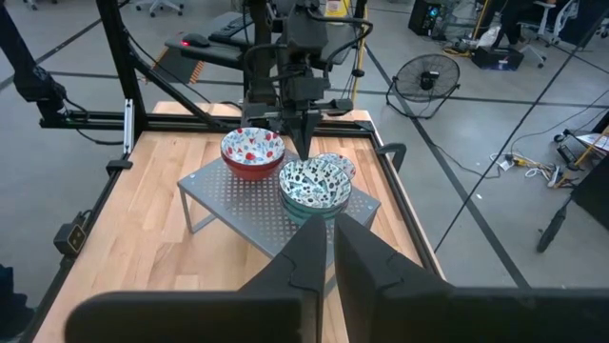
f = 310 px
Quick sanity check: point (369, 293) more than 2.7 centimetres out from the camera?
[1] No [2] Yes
2
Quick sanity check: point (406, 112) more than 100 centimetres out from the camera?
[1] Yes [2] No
1
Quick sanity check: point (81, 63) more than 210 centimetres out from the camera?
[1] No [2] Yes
2
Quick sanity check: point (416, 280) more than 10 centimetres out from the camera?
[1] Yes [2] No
2
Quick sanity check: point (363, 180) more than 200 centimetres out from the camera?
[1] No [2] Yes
1
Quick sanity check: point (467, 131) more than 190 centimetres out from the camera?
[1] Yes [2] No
1
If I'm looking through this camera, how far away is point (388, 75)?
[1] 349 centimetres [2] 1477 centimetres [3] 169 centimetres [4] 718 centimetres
1
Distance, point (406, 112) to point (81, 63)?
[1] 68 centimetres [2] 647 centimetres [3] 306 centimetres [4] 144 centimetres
3
